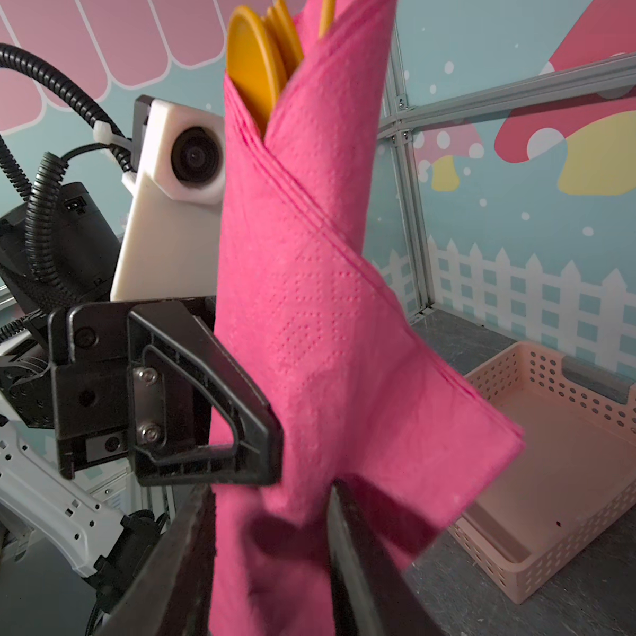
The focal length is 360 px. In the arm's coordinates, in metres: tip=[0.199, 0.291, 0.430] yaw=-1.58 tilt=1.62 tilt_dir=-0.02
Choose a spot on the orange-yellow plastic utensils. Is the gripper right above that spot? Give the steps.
Orange-yellow plastic utensils: at (259, 67)
Where the gripper would land: (266, 508)
Offset right in the picture: about 0.029 m
Offset up in the picture: about 0.032 m
Picture right, in the arm's axes = (cos(yaw), sin(yaw)) = (cos(-1.58), sin(-1.58)) = (-0.009, -1.000)
Picture up, in the arm's axes = (-sin(yaw), cos(yaw)) = (1.000, -0.009)
Move = offset right * picture right + offset up * picture up = 0.029 * (-0.009, -1.000) + 0.032 * (1.000, -0.009) = (0.032, -0.029) m
Target = tip + move = (0.199, 0.291) + (0.032, -0.029) = (0.231, 0.262) m
Length of the move = sqrt(0.032^2 + (-0.029)^2) = 0.043 m
Lined up (within 0.02 m)? 0.043 >= 0.02, so no
